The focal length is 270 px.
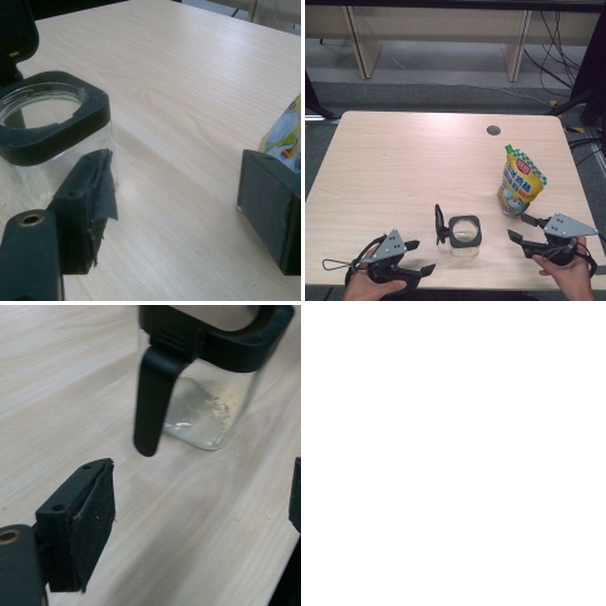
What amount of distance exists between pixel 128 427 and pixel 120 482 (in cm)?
4.5

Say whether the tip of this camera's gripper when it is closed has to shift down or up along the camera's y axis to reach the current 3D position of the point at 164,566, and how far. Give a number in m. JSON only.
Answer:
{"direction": "down", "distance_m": 0.049}

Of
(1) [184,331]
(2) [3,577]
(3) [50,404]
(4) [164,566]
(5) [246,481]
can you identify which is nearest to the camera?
(2) [3,577]

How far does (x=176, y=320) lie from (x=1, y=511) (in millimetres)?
129

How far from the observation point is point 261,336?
0.399 ft

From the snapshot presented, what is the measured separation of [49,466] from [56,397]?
61 millimetres

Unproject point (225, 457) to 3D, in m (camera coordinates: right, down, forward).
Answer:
(0.052, 0.001, 0.183)

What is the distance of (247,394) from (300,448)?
0.058 metres

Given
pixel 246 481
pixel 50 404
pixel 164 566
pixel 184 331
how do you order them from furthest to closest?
pixel 50 404, pixel 246 481, pixel 164 566, pixel 184 331

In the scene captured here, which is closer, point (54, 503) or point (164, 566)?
point (54, 503)

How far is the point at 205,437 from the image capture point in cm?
18.4

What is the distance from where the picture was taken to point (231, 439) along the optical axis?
19.0 centimetres

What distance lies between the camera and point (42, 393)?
0.679 ft

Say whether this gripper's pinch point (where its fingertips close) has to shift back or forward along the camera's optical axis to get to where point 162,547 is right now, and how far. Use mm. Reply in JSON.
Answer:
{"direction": "forward", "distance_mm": 32}

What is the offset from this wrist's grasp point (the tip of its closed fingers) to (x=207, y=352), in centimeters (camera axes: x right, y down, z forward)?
(0.4, -5.5, 1.2)

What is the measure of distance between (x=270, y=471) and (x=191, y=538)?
76 millimetres

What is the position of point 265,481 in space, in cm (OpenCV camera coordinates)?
(7.6, 1.7, 17.3)

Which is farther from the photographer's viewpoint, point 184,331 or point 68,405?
point 68,405

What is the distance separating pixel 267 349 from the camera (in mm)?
125

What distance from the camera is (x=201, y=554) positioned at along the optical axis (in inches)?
5.61

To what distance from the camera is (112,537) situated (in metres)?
0.145

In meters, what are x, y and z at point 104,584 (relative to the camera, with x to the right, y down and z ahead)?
(-0.021, 0.061, 0.132)

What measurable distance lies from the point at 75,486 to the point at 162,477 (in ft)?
0.313

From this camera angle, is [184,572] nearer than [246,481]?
Yes

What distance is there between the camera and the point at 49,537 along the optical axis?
0.225 ft

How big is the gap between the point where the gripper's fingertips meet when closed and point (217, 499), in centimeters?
5.8

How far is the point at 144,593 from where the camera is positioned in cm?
13.0
